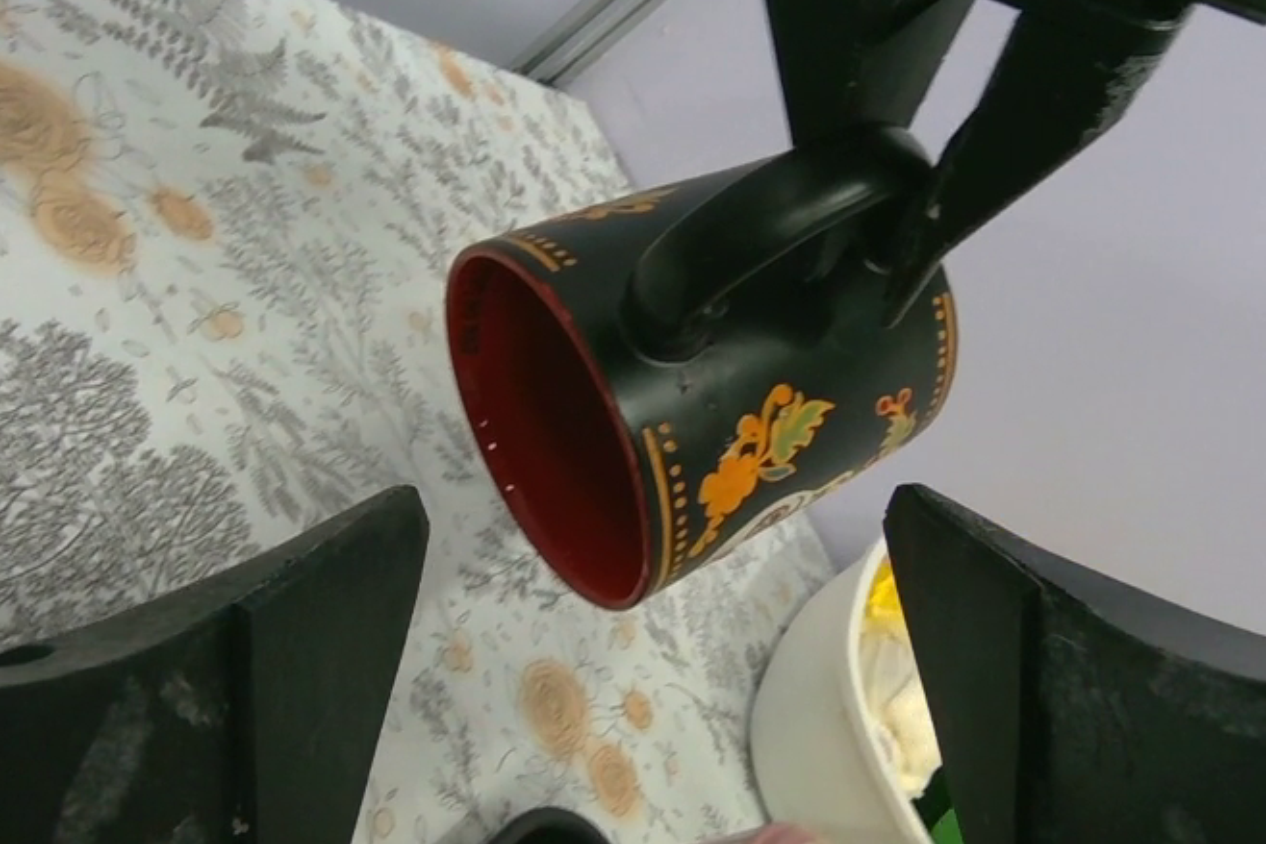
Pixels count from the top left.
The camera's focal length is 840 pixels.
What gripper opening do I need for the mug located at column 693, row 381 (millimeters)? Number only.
92
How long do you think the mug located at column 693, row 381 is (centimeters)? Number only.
14.5
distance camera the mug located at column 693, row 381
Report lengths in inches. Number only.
7.3
